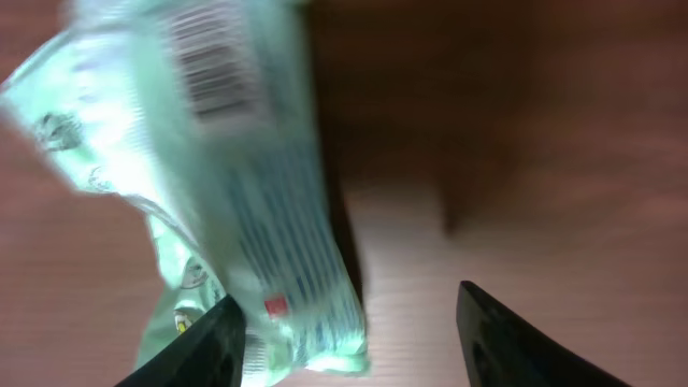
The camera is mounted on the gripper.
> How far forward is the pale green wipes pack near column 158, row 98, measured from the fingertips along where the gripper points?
The remaining forward travel before the fingers are even with the pale green wipes pack near column 158, row 98 is 0.017 m.
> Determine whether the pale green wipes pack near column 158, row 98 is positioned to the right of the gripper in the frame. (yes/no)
No
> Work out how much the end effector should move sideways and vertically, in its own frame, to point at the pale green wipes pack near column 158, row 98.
In the tool frame, pointing the fingers straight at the pale green wipes pack near column 158, row 98 calls for a shift of 0.046 m to the left and 0.056 m up.
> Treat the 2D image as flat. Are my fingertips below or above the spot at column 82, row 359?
In the 2D image, the fingertips are above the spot at column 82, row 359.
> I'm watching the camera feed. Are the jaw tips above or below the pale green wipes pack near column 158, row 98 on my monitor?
The jaw tips appear below the pale green wipes pack near column 158, row 98 in the shot.
